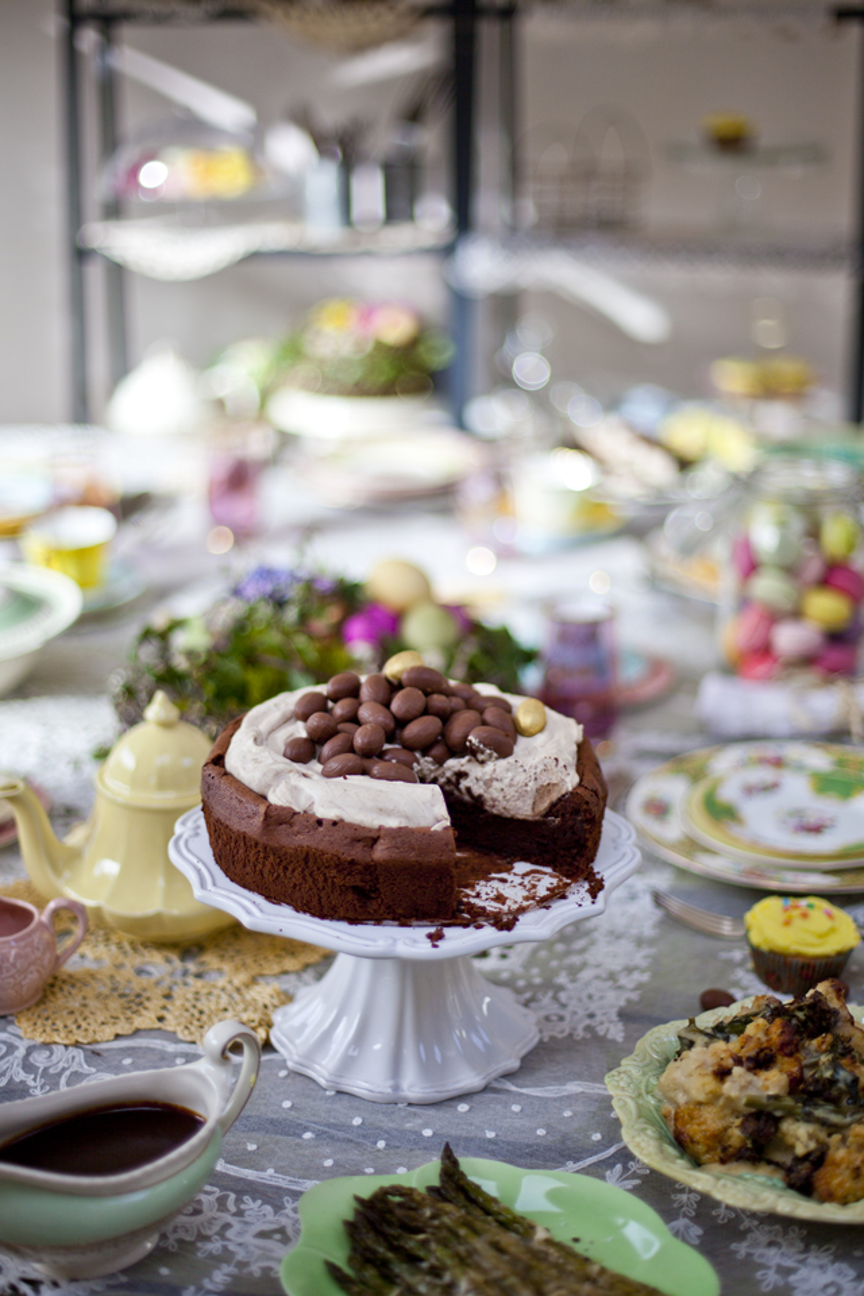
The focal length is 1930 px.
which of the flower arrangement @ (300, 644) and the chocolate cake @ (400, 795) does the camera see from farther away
The flower arrangement.
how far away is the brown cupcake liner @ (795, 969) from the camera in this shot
120.3 centimetres.
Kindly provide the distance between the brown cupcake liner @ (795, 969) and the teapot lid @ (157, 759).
43.2 centimetres.
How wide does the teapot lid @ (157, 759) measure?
6.6 centimetres.
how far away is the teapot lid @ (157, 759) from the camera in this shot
126.7 centimetres.
